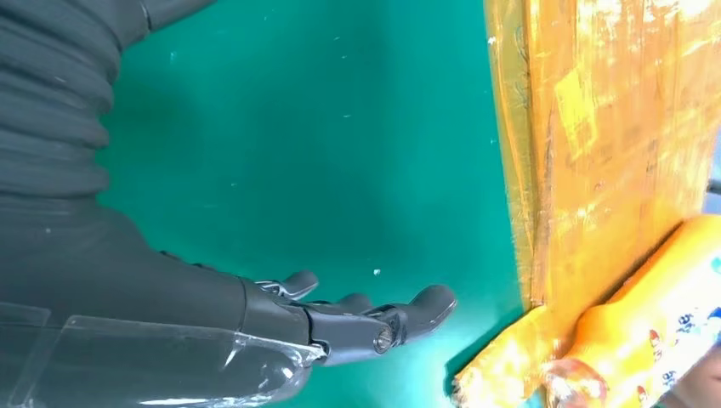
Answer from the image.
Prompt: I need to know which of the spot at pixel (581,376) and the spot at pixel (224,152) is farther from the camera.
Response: The spot at pixel (581,376)

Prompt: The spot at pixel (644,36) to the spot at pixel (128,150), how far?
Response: 37.8 cm

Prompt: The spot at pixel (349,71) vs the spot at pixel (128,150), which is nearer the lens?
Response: The spot at pixel (128,150)

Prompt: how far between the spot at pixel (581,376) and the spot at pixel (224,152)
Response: 38.3 cm

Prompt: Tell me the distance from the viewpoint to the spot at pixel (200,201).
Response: 18.4 cm

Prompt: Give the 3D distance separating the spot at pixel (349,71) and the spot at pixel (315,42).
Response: 2.4 cm

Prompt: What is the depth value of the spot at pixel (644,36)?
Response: 29.5 cm

